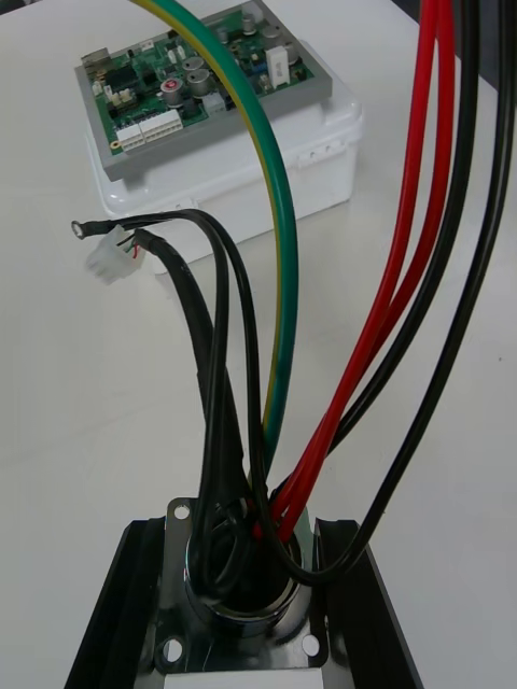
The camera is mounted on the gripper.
pixel (x=320, y=25) vs pixel (x=240, y=30) farther	pixel (x=320, y=25)
larger camera distance pixel (x=219, y=118) or pixel (x=399, y=37)	pixel (x=399, y=37)
pixel (x=411, y=563) camera distance	30 cm
closest between pixel (x=89, y=165) and pixel (x=70, y=371)	pixel (x=70, y=371)
estimated 3D distance, pixel (x=399, y=37) to pixel (x=70, y=371)	64 cm
distance from pixel (x=411, y=563) to pixel (x=89, y=165)	59 cm
